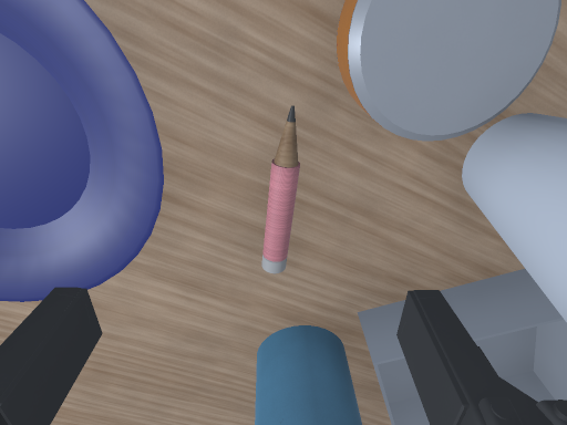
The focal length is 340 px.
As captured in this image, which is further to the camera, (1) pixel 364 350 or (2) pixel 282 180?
(1) pixel 364 350

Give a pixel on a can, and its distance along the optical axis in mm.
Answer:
[441, 60], 137 mm

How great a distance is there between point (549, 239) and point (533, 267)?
18mm

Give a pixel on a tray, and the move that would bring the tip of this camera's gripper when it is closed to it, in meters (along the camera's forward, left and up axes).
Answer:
(483, 318), offset (0.100, -0.143, -0.033)

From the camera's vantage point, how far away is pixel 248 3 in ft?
0.51

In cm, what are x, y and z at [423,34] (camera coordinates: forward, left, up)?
(13.2, -5.5, 7.0)

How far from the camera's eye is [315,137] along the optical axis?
7.38 inches

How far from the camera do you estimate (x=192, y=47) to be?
6.39 inches

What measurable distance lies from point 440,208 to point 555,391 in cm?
19.7

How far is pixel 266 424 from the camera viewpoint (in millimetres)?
210

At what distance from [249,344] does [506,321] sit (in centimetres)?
18.1

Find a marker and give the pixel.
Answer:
(281, 199)

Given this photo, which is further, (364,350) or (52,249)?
(364,350)

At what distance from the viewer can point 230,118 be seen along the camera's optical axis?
0.591ft

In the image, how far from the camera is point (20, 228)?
0.20 metres

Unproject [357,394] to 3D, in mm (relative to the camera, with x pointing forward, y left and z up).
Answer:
(310, -68, -167)

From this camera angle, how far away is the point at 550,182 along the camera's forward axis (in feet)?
0.44

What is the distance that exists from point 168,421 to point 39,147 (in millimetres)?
271

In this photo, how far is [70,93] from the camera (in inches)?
6.52

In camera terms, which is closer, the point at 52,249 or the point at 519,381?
the point at 52,249
